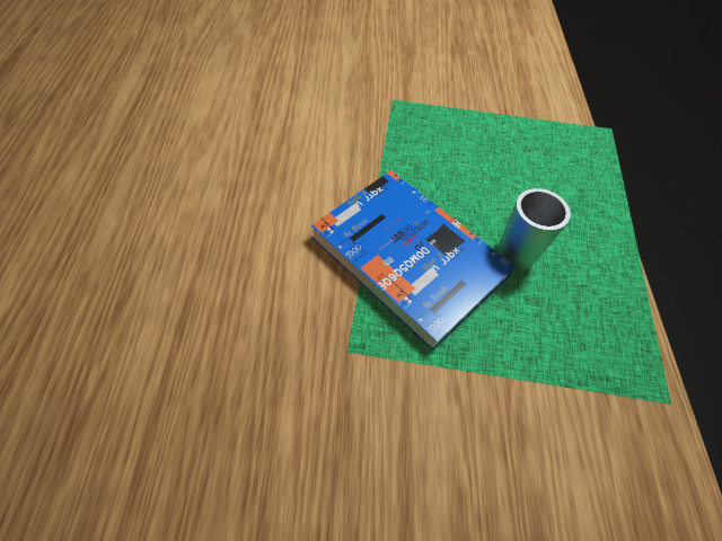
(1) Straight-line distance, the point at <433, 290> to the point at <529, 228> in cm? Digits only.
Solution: 12.1
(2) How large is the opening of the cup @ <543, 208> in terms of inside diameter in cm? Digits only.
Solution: 4.8
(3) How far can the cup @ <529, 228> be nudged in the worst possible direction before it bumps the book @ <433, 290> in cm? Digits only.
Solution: 0.7
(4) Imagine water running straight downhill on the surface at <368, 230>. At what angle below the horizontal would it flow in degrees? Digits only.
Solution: 0
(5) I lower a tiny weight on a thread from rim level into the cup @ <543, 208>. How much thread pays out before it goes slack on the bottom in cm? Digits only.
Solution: 8.7
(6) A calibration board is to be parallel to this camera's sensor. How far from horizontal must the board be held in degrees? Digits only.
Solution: 32
